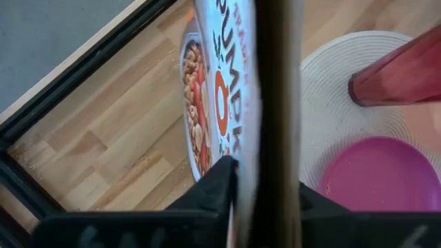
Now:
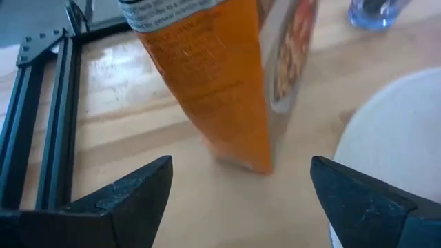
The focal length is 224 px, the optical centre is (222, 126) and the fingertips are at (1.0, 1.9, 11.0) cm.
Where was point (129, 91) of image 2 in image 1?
[102, 174]
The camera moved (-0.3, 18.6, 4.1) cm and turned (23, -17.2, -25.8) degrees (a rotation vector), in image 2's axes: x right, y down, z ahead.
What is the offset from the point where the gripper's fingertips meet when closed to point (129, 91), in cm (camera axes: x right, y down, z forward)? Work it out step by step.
Match in image 1: (102, 174)
Lens distortion: small
With the camera's turn undone = (102, 174) rotated by (-23, 17.2, 25.8) degrees = (140, 220)
Disparity in y = 220 - 91 = 129 px
Pixels from centre = 220 - 126 = 94 px
Depth = (focal length · move down - pixels from centre · move ahead) / disparity = (224 · 18.6 - 94 · 4.1) / 129 = (4166.4 - 385.4) / 129 = 3781 / 129 = 29.3 cm
Right of the camera = (x - centre x) · depth / focal length = (129 - 222) · 29.3 / 224 = -12.2 cm
Down from the camera = (y - centre y) · depth / focal length = (91 - 126) · 29.3 / 224 = -4.6 cm
From the fingertips = (right, down, depth) - fingertips = (-12.2, -4.6, 29.3) - (1.0, 1.9, 11.0) = (-13.2, -6.5, 18.3) cm
Between the fingers? no
